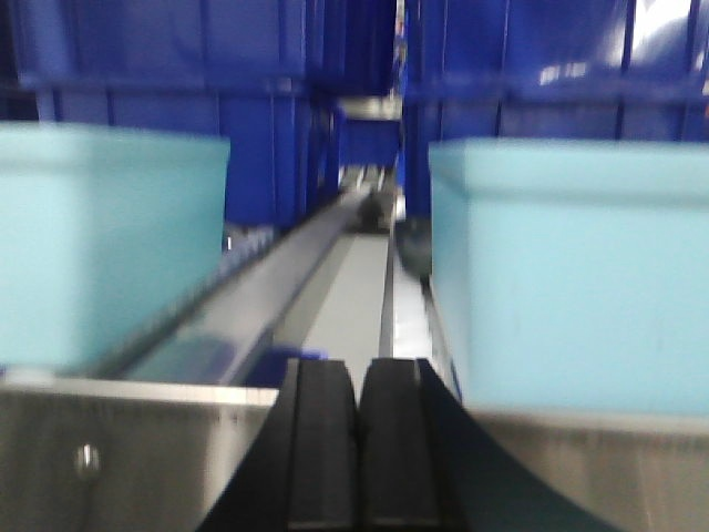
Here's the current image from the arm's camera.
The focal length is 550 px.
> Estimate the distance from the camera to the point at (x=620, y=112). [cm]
59.9
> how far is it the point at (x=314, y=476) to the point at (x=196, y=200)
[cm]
35.4
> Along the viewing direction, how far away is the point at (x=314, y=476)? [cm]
7.7
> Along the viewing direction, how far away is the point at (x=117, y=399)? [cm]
22.9
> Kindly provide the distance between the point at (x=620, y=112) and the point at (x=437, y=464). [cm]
61.5
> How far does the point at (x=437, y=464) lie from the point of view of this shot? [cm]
7.9
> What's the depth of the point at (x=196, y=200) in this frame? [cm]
40.7
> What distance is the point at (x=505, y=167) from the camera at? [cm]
20.1
